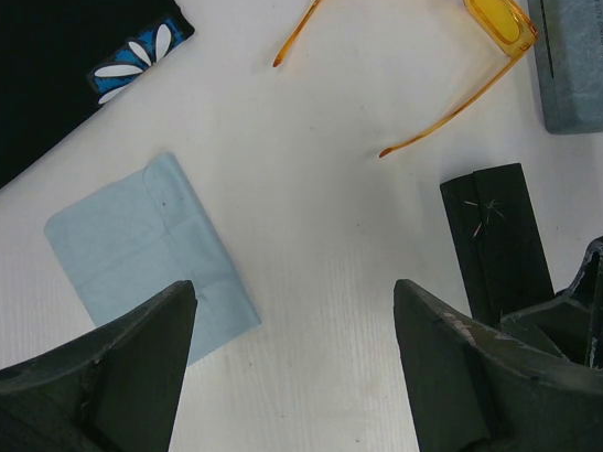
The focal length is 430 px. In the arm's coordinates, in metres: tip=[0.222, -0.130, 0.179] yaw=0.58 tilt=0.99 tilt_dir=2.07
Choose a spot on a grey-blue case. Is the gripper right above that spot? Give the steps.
Grey-blue case: pixel (582, 11)
Spot straight below the gripper: (266, 285)
Offset right in the picture ≈ 0.239 m
Offset up in the picture ≈ 0.206 m
Picture right, in the arm's axes = (cos(yaw), sin(yaw)) = (cos(0.58), sin(0.58)) = (0.836, 0.548)
Picture up, in the arm's axes = (-sin(yaw), cos(yaw)) = (-0.548, 0.836)
Move = offset right × picture right + offset up × picture up = 0.239 × (0.836, 0.548) + 0.206 × (-0.548, 0.836) = (0.087, 0.303) m
New position = tip + move = (0.222, -0.130) + (0.087, 0.303) = (0.309, 0.173) m
Length of the move = √(0.087² + 0.303²) = 0.315 m
Lined up (within 0.02 m)? 0.315 ≥ 0.02, so no
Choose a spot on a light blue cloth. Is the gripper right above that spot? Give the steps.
Light blue cloth: pixel (141, 235)
Spot straight below the gripper: (266, 285)
Offset right in the picture ≈ -0.088 m
Offset up in the picture ≈ 0.036 m
Picture right, in the arm's axes = (cos(yaw), sin(yaw)) = (cos(0.58), sin(0.58)) = (0.836, 0.548)
Picture up, in the arm's axes = (-sin(yaw), cos(yaw)) = (-0.548, 0.836)
Move = offset right × picture right + offset up × picture up = -0.088 × (0.836, 0.548) + 0.036 × (-0.548, 0.836) = (-0.093, -0.018) m
New position = tip + move = (0.222, -0.130) + (-0.093, -0.018) = (0.129, -0.148) m
Length of the move = √((-0.093)² + (-0.018)²) = 0.095 m
Lined up (within 0.02 m)? 0.095 ≥ 0.02, so no
